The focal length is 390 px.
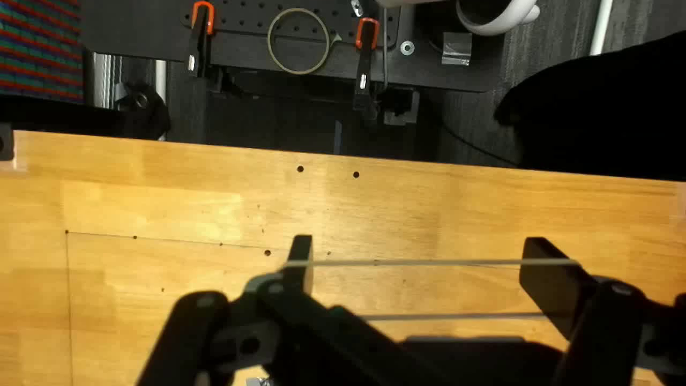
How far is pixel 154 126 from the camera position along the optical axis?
1326mm

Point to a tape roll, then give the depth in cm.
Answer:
[298, 71], 55.0 cm

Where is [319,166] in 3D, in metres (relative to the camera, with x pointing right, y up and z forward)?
(-0.037, 0.040, 0.549)

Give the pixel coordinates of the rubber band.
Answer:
[418, 263]

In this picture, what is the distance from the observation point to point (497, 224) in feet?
1.804

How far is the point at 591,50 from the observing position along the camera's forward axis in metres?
1.359

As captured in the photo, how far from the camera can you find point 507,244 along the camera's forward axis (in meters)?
0.554

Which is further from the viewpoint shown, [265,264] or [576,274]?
[265,264]

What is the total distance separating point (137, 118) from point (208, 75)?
2.645 feet

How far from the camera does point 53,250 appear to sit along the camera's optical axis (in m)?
0.586

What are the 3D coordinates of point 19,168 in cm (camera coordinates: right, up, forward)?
(-47.2, 3.8, 57.0)

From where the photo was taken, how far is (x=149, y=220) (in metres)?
0.572

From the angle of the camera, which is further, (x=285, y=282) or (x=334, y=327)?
(x=285, y=282)

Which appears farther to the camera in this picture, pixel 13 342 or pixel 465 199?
pixel 13 342

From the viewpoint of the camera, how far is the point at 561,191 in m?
0.539

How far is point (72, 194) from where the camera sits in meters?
0.572

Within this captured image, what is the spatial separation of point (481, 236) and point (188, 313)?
50.8 centimetres

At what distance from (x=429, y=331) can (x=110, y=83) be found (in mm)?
1353

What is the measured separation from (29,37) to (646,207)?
1.417 meters
